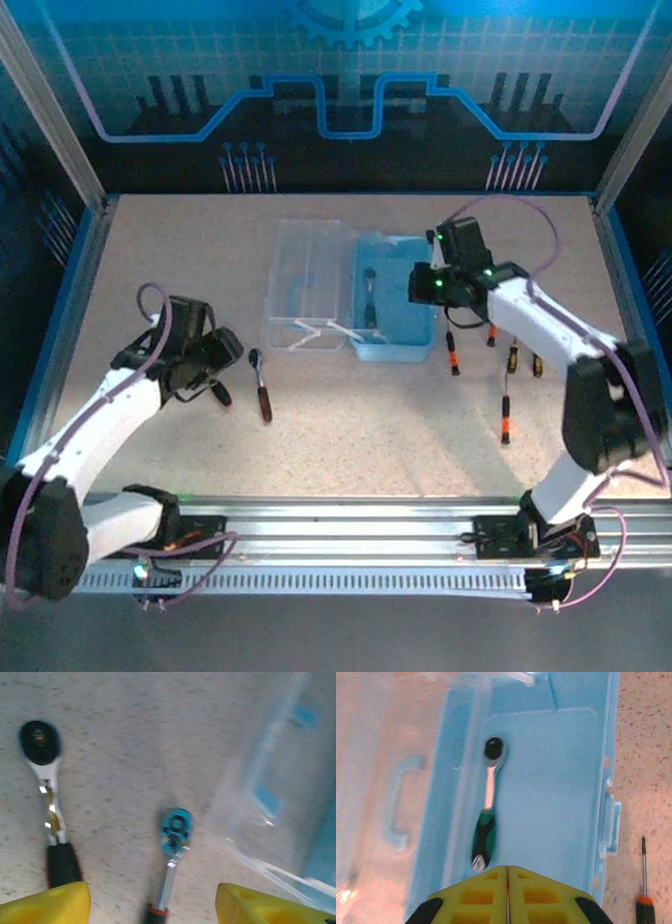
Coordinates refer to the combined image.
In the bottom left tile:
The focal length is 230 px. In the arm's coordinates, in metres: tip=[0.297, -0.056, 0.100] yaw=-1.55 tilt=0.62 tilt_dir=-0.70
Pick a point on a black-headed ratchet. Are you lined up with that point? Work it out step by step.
Black-headed ratchet: pixel (49, 794)
Going straight down, the gripper lands at: (102, 853)
Gap right in the picture ≈ -0.038 m
Gap up in the picture ≈ 0.046 m
Picture right, in the arm's axes = (cos(yaw), sin(yaw)) = (cos(-1.55), sin(-1.55)) = (0.021, -1.000)
Picture up, in the arm's axes = (-sin(yaw), cos(yaw)) = (1.000, 0.021)
Move = gap right × picture right + gap up × picture up = -0.038 × (0.021, -1.000) + 0.046 × (1.000, 0.021) = (0.045, 0.039) m
Goal = tip + move = (0.297, -0.056) + (0.045, 0.039) = (0.342, -0.017) m
Distance to move = √(0.045² + 0.039²) = 0.060 m
Lined up (within 0.02 m)? 0.060 ≥ 0.02, so no
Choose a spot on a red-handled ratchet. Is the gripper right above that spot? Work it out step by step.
Red-handled ratchet: pixel (169, 865)
Going straight down, the gripper lands at: (102, 853)
Gap right in the picture ≈ 0.054 m
Gap up in the picture ≈ -0.012 m
Picture right, in the arm's axes = (cos(yaw), sin(yaw)) = (cos(-1.55), sin(-1.55)) = (0.021, -1.000)
Picture up, in the arm's axes = (-sin(yaw), cos(yaw)) = (1.000, 0.021)
Move = gap right × picture right + gap up × picture up = 0.054 × (0.021, -1.000) + (-0.012) × (1.000, 0.021) = (-0.011, -0.054) m
Goal = tip + move = (0.297, -0.056) + (-0.011, -0.054) = (0.286, -0.110) m
Distance to move = √((-0.011)² + (-0.054)²) = 0.055 m
Lined up (within 0.02 m)? 0.055 ≥ 0.02, so no
